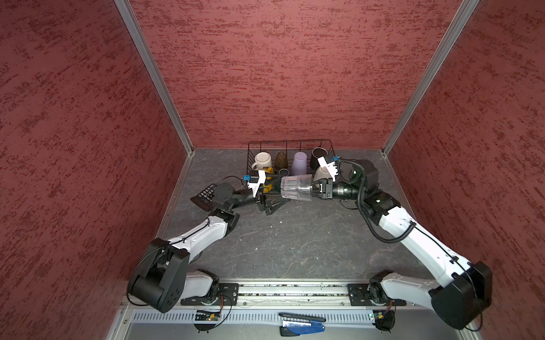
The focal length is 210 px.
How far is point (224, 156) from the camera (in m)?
1.20
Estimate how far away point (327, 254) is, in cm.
85.4
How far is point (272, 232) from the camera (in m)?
0.91
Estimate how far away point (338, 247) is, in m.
0.88
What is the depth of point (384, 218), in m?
0.52
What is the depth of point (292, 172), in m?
1.04
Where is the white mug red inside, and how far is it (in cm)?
(262, 160), 104.6 cm
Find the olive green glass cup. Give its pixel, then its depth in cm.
(281, 160), 105.4 cm
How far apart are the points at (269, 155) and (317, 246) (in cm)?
48.9
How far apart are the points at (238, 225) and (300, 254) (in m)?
0.30
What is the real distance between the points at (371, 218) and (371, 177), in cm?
11.7
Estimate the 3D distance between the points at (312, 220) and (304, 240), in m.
0.11
